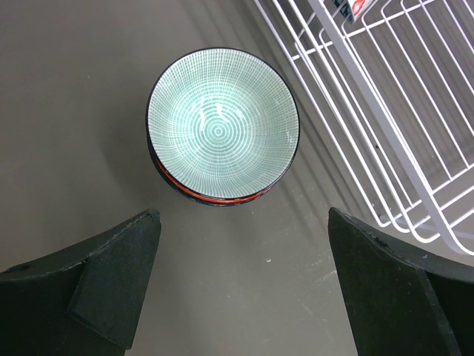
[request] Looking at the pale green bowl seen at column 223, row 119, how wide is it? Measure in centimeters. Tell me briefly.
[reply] 10.9 centimetres or so.
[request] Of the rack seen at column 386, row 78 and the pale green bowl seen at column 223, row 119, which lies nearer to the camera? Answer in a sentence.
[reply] Pretty sure it's the pale green bowl.
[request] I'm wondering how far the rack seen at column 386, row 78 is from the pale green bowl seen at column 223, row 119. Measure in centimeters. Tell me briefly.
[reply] Close to 20.8 centimetres.
